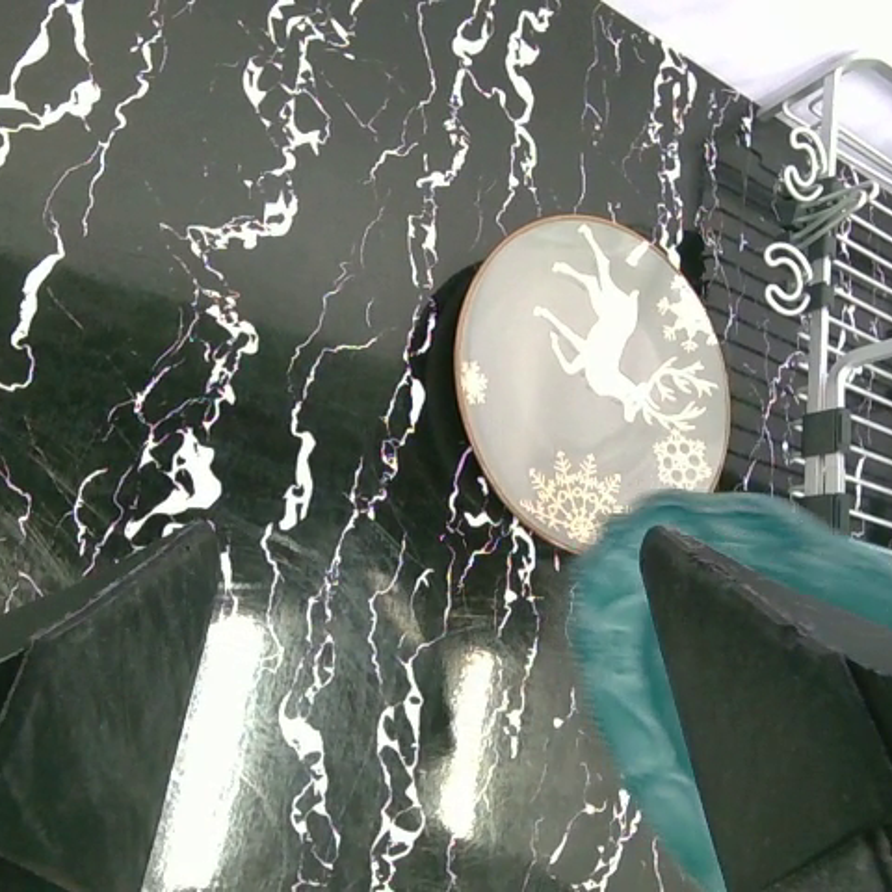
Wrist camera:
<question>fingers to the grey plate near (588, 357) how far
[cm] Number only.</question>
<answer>33.2</answer>
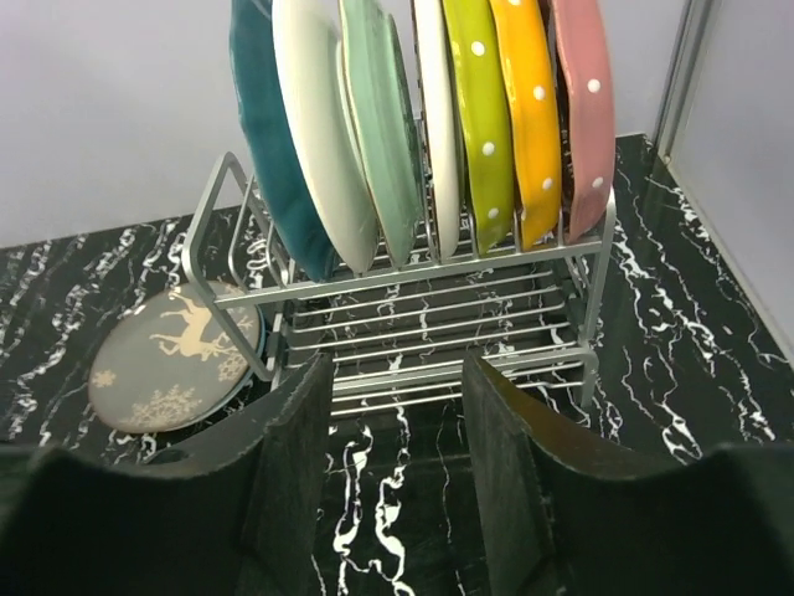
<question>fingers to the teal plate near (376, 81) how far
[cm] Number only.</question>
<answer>17.2</answer>
